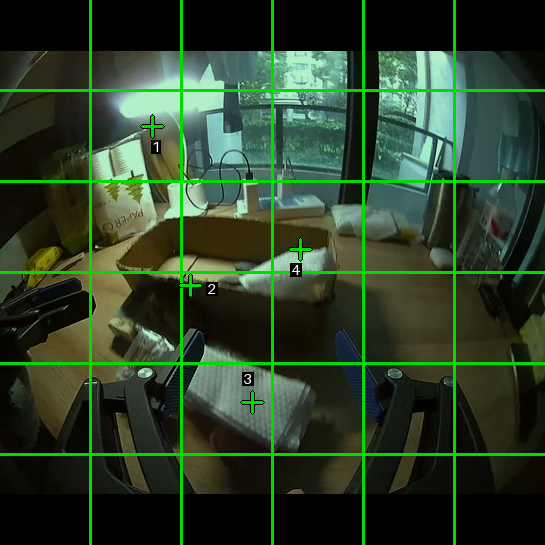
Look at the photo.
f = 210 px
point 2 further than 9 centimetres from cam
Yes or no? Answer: Yes.
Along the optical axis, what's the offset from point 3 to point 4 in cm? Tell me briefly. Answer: Relative to the camera, point 4 is deeper than point 3 by 15 centimetres.
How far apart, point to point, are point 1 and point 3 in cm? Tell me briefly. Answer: Going straight from point 1 to point 3 covers 58 centimetres.
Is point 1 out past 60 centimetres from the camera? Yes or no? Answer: No.
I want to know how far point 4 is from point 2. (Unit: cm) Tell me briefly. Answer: In the real scene, point 4 and point 2 are separated by 16 centimetres, point to point.
